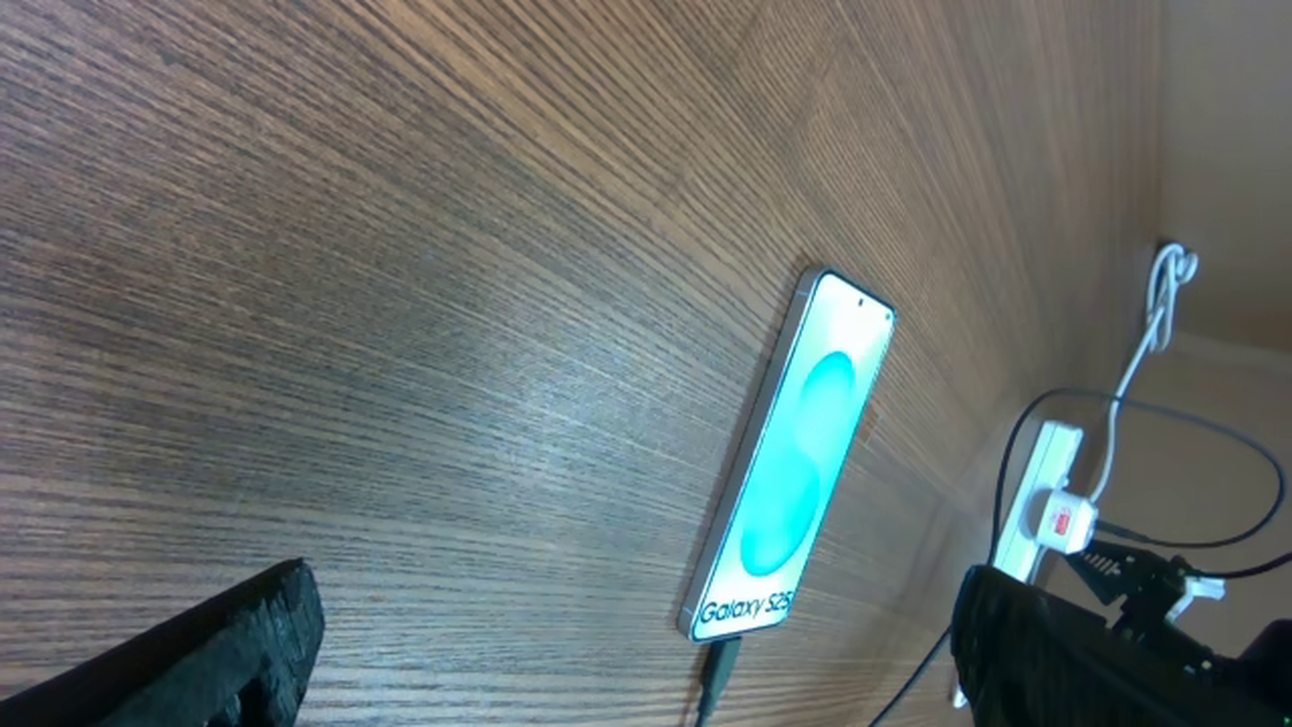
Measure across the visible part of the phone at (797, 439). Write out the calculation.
Physical size ≈ 14.5 cm
Opposite edges: (725, 637), (853, 286)
Size in the image = sqrt((853 - 725)^2 + (637 - 286)^2) = 374 px
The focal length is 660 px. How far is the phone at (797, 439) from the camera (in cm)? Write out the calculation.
Depth = focal length * physical size / size in the image = 660 * 14.5 / 374 = 25.6 cm
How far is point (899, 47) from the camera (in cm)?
23.8
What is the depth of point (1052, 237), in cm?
43.7
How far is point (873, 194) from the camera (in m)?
0.254
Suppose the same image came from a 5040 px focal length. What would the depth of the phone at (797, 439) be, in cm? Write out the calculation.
Depth = focal length * physical size / size in the image = 5040 * 14.5 / 374 = 195.4 cm
